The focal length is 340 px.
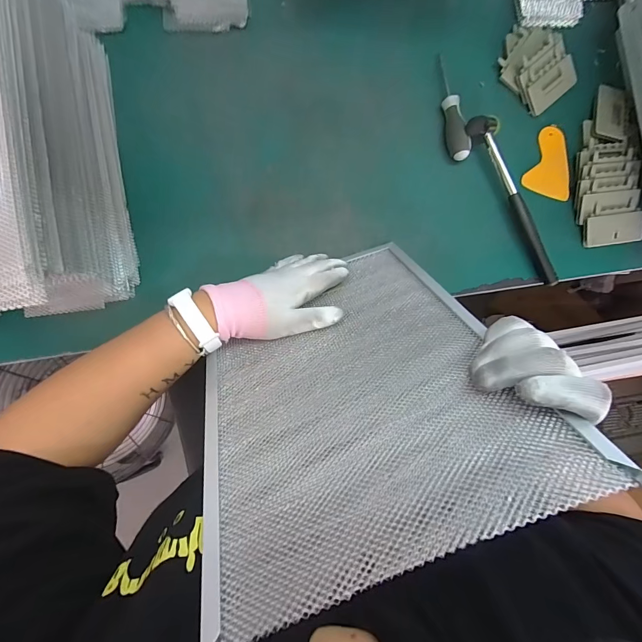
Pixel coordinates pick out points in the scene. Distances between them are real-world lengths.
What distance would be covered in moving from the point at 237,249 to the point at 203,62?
0.808 ft

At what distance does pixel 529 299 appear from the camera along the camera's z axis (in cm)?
107.7

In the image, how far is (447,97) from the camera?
0.46 metres

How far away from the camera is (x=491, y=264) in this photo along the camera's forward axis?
0.47 meters

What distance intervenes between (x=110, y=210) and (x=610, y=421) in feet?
4.05

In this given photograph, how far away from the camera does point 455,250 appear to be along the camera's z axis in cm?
47.7

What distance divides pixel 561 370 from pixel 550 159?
1.324ft

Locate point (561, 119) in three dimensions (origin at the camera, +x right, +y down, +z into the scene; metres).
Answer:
(0.344, -0.288, 0.483)

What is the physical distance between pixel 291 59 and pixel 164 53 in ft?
0.55

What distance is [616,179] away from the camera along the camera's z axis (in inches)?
18.36

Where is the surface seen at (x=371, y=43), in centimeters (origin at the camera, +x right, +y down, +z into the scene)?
(7.0, -38.7, 46.9)

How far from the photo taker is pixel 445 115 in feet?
1.53

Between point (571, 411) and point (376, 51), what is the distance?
506mm

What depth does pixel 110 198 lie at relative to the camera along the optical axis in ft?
1.33

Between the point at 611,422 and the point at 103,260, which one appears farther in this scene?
the point at 611,422

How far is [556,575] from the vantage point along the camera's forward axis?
20.0 cm

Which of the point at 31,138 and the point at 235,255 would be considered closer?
the point at 31,138

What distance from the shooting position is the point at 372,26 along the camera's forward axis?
471 mm

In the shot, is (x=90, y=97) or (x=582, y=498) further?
(x=90, y=97)

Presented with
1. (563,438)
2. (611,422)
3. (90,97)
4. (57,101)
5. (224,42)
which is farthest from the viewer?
(611,422)

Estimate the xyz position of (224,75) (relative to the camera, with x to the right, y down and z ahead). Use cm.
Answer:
(-12.8, -32.5, 44.6)

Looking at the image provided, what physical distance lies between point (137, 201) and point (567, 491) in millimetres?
525

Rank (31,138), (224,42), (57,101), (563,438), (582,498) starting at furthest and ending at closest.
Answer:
(224,42)
(57,101)
(31,138)
(563,438)
(582,498)
